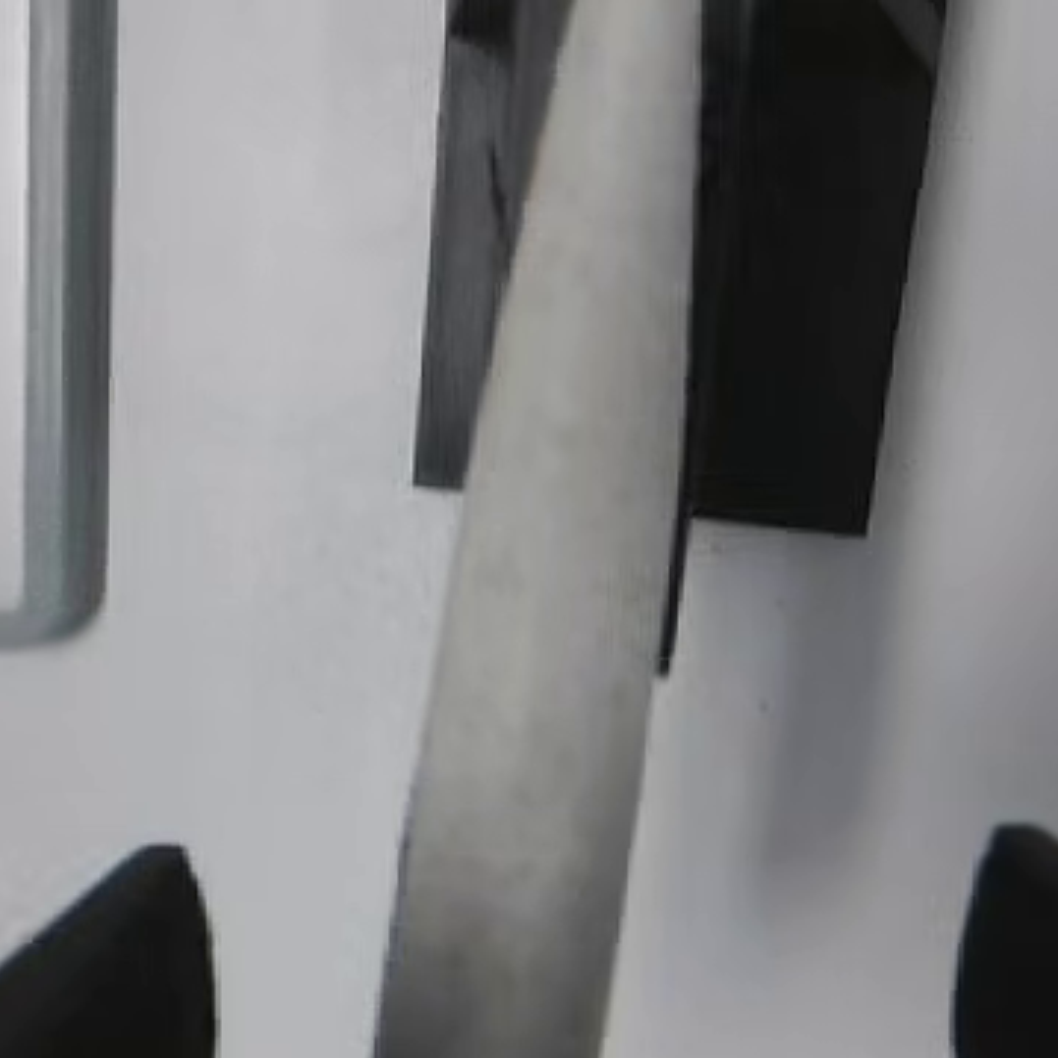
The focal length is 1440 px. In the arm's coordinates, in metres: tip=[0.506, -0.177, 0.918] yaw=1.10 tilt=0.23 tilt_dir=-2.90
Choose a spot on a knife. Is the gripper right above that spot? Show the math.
Knife: pixel (526, 741)
Spot straight below the gripper: (590, 957)
Error right in the picture: about -0.003 m
Error up in the picture: about 0.022 m
Picture right, in the arm's axes = (cos(yaw), sin(yaw)) = (cos(1.10), sin(1.10)) = (0.454, 0.891)
Picture up, in the arm's axes = (-sin(yaw), cos(yaw)) = (-0.891, 0.454)
Move = error right * picture right + error up * picture up = -0.003 * (0.454, 0.891) + 0.022 * (-0.891, 0.454) = (-0.021, 0.007) m
Goal = tip + move = (0.506, -0.177) + (-0.021, 0.007) = (0.485, -0.170) m
Length of the move = sqrt((-0.021)^2 + 0.007^2) = 0.022 m
Lined up (within 0.02 m)? 0.022 >= 0.02, so no
